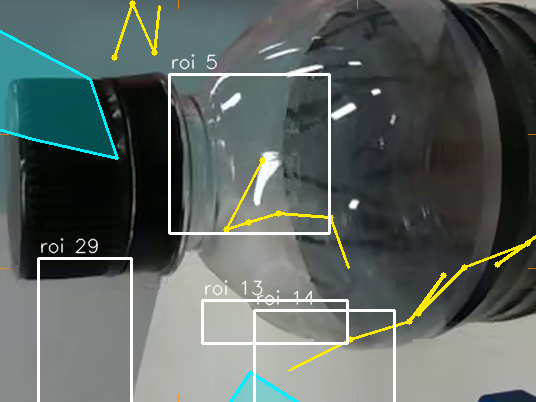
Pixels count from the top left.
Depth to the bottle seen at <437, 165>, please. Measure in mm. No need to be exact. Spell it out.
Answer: Eighty-seven millimetres
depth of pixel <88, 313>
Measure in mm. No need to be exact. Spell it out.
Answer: One thousand six hundred thirty-four millimetres
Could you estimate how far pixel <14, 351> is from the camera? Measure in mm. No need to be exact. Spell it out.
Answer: One thousand four hundred ninety-three millimetres
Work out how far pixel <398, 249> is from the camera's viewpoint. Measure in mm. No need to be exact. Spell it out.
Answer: Eighty-nine millimetres
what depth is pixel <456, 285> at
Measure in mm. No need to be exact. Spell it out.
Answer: Ninety-three millimetres
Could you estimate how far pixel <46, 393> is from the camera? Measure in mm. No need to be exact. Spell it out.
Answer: One thousand four hundred thirty-seven millimetres
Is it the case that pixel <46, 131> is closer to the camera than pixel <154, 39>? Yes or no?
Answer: Yes
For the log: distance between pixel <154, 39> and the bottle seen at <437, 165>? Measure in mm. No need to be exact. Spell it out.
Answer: Two hundred forty-six millimetres
